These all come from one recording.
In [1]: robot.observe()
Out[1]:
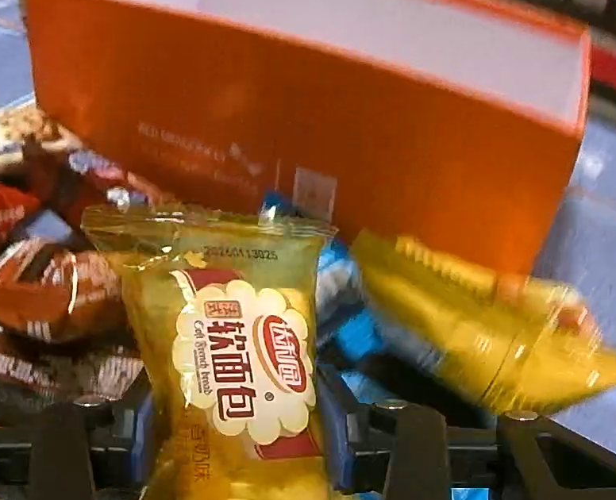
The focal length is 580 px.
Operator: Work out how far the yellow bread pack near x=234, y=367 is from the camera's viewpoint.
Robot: 11.8cm.
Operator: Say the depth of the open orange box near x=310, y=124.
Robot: 24.2cm.
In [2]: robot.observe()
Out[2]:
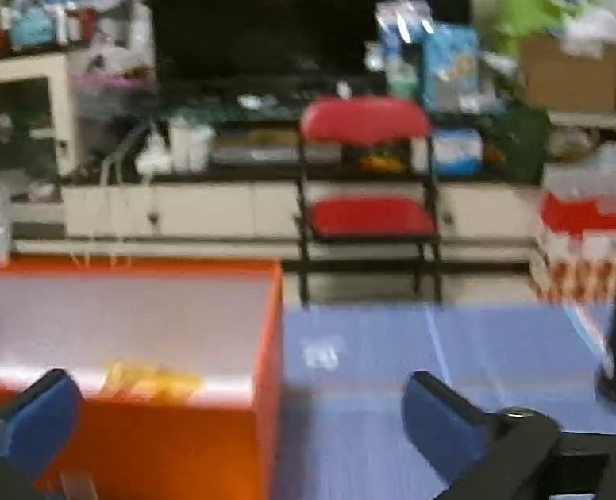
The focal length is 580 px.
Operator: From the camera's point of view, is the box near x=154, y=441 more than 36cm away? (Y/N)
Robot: N.
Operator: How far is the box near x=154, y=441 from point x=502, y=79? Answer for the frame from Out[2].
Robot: 178.2cm.
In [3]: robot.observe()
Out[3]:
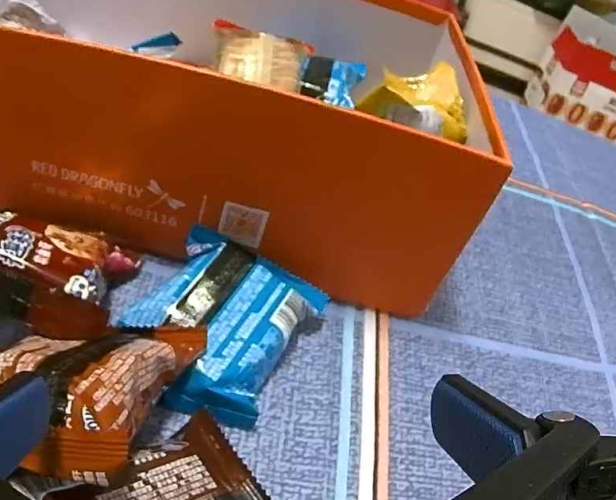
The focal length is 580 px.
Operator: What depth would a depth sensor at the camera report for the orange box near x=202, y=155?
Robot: 23.6cm.
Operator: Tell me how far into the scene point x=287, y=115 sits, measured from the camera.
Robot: 22.1cm.
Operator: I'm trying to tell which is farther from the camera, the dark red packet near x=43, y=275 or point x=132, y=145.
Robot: Point x=132, y=145.
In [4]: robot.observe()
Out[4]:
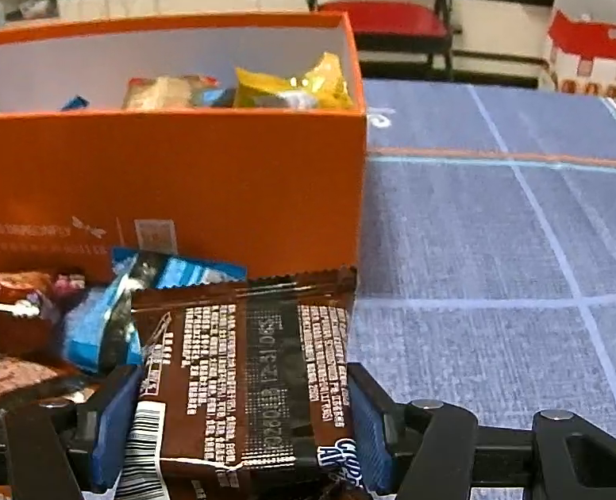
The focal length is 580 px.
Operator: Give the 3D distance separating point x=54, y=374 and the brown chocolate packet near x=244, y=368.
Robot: 13.9cm.
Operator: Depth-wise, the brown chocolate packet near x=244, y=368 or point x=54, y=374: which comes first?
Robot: The brown chocolate packet near x=244, y=368.
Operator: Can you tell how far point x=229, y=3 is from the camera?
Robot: 145.2cm.
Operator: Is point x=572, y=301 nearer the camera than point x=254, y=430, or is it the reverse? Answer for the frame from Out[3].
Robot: Point x=254, y=430.
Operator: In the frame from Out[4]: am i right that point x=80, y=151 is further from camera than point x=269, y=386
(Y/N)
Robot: Y.
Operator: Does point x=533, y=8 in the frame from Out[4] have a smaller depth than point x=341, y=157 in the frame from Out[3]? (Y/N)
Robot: N.
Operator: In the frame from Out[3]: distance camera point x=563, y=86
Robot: 137.6cm.
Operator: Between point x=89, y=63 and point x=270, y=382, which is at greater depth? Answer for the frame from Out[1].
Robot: Point x=89, y=63.
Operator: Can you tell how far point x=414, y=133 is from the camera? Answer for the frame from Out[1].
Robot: 22.2cm.
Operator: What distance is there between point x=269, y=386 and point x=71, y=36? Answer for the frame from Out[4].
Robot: 35.6cm.
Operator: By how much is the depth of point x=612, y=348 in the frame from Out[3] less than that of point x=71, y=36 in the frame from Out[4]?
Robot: 5.5cm.
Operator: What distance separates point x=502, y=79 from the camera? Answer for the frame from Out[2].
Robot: 178.0cm.
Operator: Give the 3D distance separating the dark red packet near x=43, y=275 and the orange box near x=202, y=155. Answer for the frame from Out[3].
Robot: 8.0cm.
